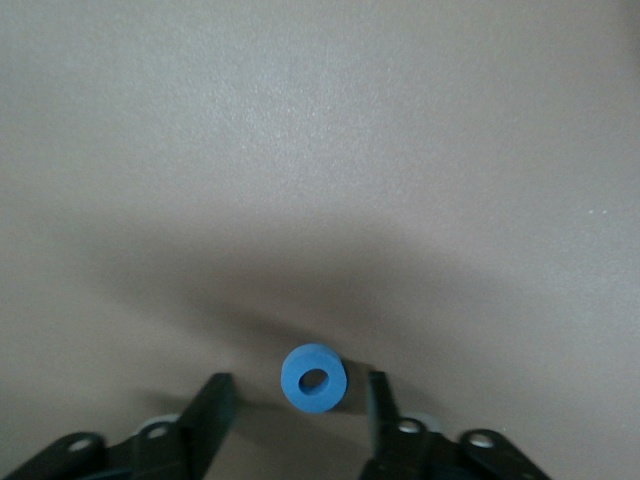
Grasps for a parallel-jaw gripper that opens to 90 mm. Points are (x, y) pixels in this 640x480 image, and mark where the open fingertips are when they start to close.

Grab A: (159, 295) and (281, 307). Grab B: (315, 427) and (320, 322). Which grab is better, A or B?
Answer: B

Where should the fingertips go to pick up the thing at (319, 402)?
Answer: [[252, 378], [371, 373]]

